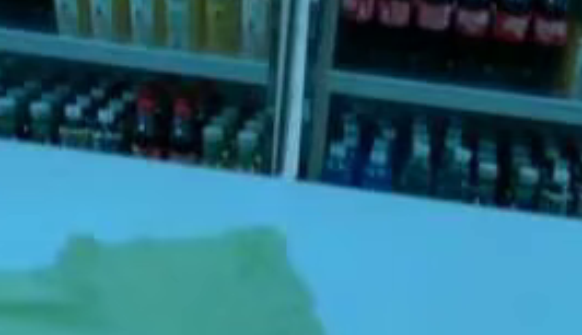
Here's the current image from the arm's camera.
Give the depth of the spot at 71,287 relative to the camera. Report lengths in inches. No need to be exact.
21

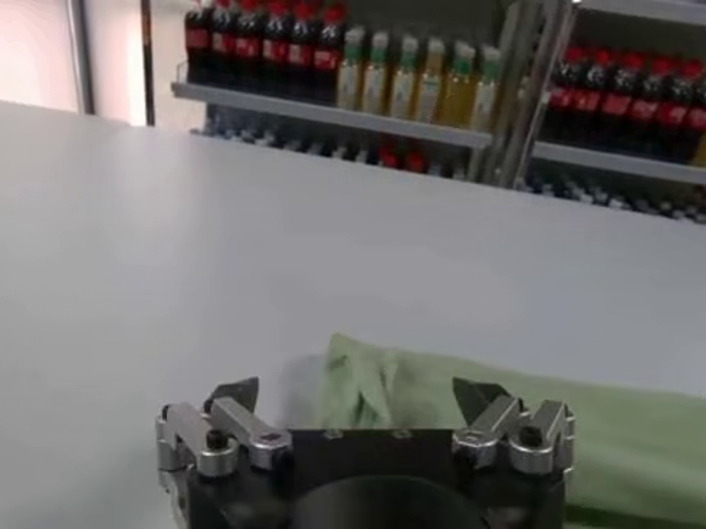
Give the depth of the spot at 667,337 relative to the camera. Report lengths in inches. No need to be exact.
15

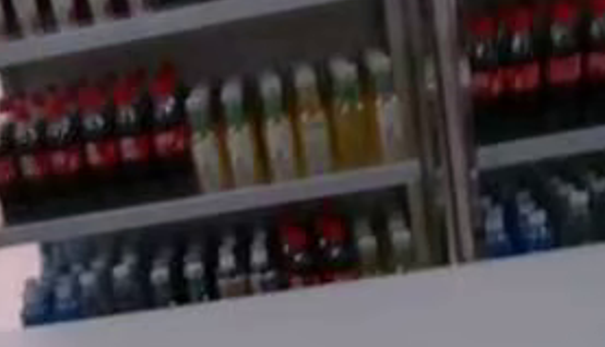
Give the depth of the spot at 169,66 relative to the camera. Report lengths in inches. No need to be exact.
63

